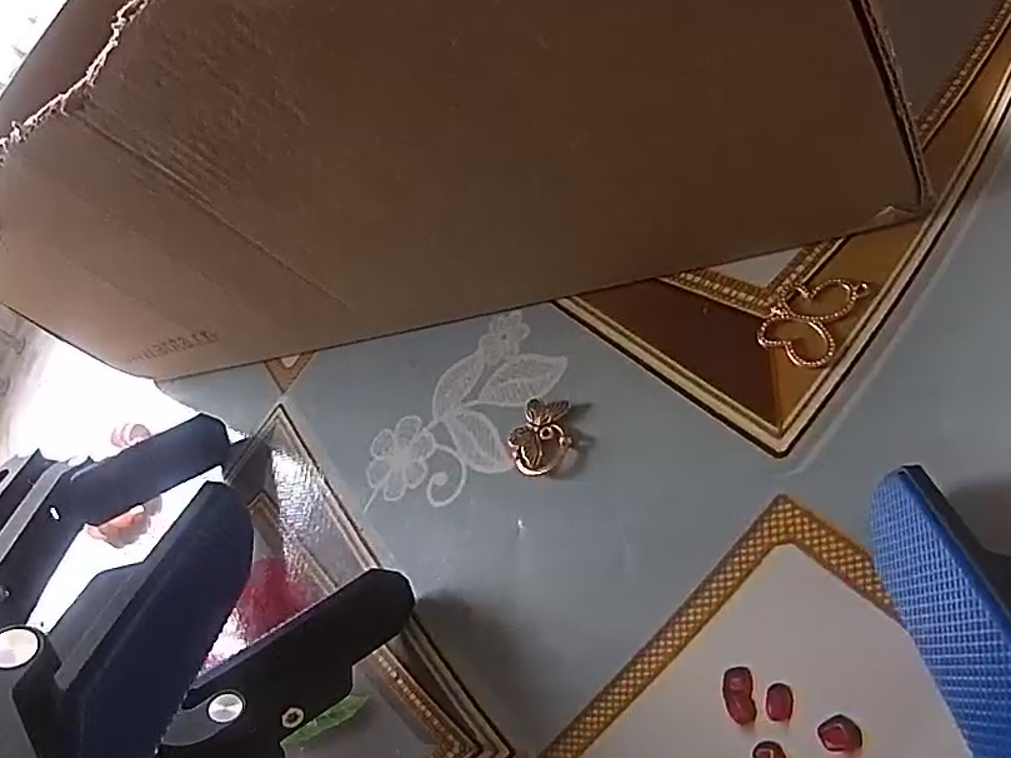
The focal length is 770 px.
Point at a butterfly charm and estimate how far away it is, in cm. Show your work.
Position in the image: (539, 443)
Opposite edges: (534, 399), (547, 473)
Span in the image = √((547 - 534)² + (473 - 399)²) = 75 px
Actual span ≈ 1.6 cm
Distance = focal length · actual span / span in the image = 770 · 1.6 / 75 = 16.4 cm
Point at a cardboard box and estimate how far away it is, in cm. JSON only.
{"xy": [532, 20], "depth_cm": 10.8}
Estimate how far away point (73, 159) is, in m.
0.147
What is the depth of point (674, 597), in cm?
12.7
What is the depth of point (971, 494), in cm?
10.5
